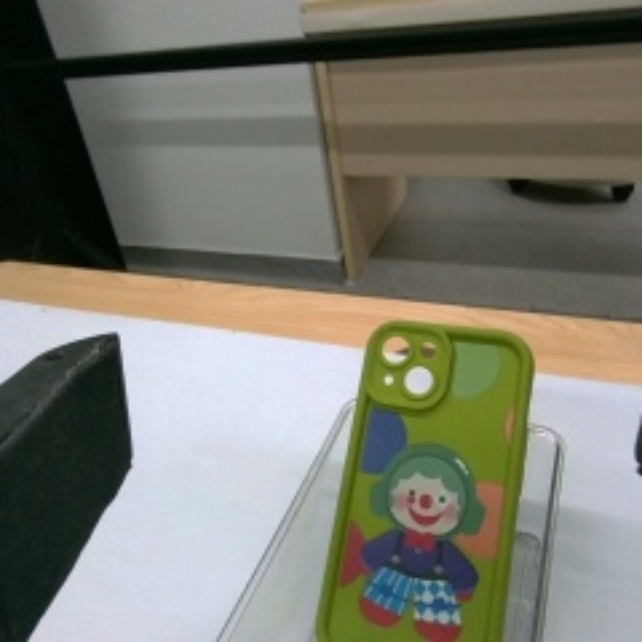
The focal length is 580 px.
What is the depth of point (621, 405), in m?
0.351
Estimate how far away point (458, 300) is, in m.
1.570
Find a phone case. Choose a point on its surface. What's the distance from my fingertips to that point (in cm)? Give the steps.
Where the fingertips would meet: at (378, 353), depth: about 11.2 cm
Phone case: at (418, 557), depth: about 24.0 cm
Ahead = object depth - fingertip depth = 24.0 - 11.2 = 12.8 cm
Right of the fingertips: about 2.7 cm
Down from the fingertips: about 9.2 cm
Distance = sqrt(ahead^2 + right^2 + down^2) = sqrt(12.8^2 + 2.7^2 + 9.2^2) = 16.0 cm
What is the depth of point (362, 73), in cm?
137.0
